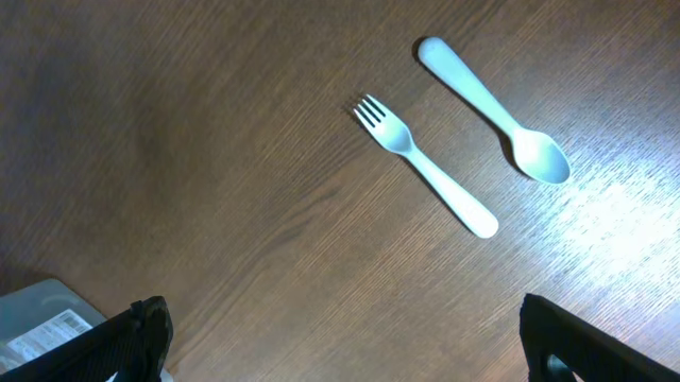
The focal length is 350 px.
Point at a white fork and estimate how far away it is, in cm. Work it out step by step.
Position in the image: (426, 165)
Edge pixels: (359, 100), (493, 235)
Size in pixels = √((493 - 359)² + (235 - 100)²) = 190 px
True size ≈ 16.2 cm
Distance = focal length × true size / size in pixels = 350 × 16.2 / 190 = 29.8 cm
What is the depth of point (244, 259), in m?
0.324
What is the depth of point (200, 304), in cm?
33.6
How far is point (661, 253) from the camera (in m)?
0.293
